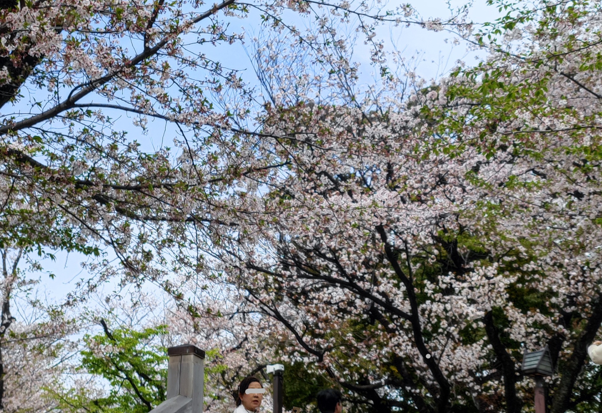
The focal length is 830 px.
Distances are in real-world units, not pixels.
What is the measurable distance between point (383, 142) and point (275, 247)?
93.3 inches

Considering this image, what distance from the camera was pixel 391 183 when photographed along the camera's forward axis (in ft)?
45.6

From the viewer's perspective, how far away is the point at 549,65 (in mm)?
12303

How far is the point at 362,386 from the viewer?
14.7 m

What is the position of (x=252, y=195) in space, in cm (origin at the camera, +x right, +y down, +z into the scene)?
(-53, -12, 911)

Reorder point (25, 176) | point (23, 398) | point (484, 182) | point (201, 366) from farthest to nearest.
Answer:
point (23, 398) > point (484, 182) > point (25, 176) > point (201, 366)

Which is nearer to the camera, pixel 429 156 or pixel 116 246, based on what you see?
pixel 116 246

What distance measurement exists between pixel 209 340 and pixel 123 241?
31.4 ft

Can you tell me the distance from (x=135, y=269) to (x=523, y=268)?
831cm

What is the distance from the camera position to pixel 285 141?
8.84 meters

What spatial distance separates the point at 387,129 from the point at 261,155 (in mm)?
7137

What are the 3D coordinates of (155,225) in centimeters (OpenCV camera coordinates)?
(-157, 20, 900)

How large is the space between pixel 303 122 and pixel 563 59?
14.9 ft

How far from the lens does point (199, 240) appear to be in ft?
29.9

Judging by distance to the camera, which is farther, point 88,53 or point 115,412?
point 115,412

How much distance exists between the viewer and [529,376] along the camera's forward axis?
1083 centimetres

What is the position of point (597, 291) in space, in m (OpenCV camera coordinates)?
(5.45, 1.56, 15.29)

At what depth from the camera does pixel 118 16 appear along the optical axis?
25.0 ft

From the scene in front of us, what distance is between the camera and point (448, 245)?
15156mm

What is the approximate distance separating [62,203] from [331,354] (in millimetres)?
8045

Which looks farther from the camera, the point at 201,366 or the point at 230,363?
the point at 230,363

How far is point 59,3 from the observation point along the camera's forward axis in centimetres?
733

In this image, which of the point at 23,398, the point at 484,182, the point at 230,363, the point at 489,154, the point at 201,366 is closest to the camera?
the point at 201,366
